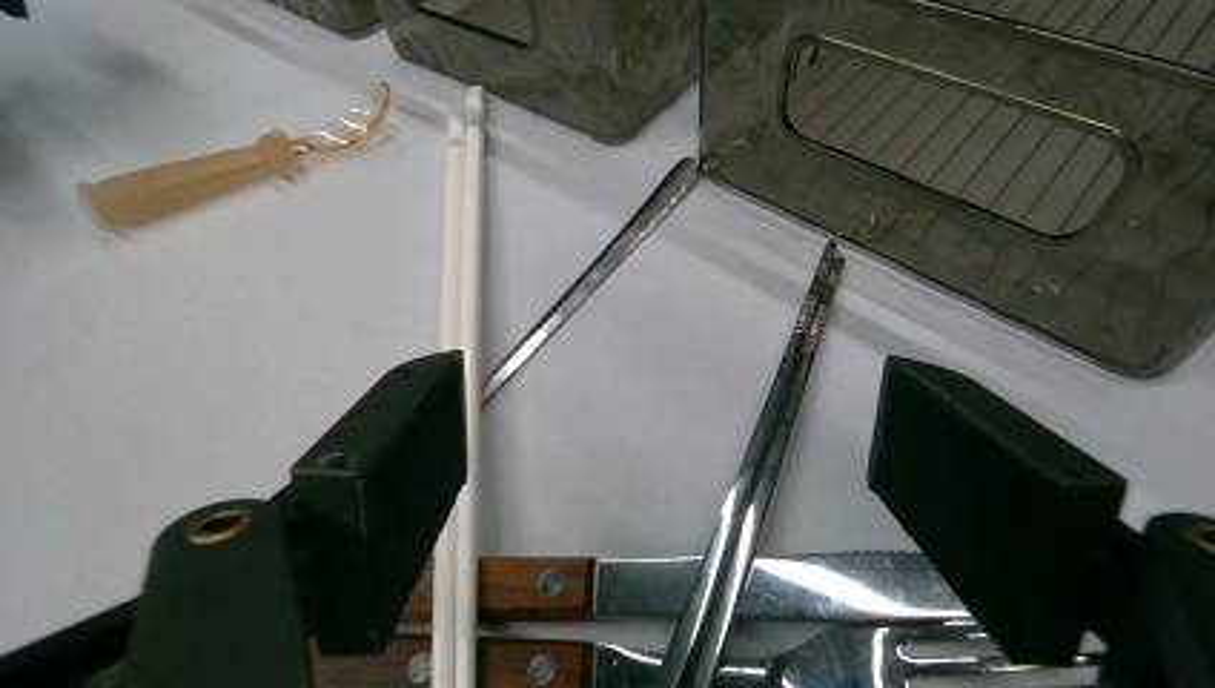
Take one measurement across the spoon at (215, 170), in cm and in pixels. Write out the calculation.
Physical span ≈ 12.1 cm
Opposite edges: (91, 213), (384, 114)
Span in pixels = sqrt((384 - 91)^2 + (213 - 114)^2) = 309 px
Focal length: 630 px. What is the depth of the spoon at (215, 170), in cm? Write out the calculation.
Distance from the camera = focal length * physical span / span in pixels = 630 * 12.1 / 309 = 24.7 cm
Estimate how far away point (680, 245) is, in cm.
20.9
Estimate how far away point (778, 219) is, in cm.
21.1
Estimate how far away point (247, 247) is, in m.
0.24
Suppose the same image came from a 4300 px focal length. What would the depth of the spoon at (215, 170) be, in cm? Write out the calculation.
Distance from the camera = focal length * physical span / span in pixels = 4300 * 12.1 / 309 = 168.4 cm
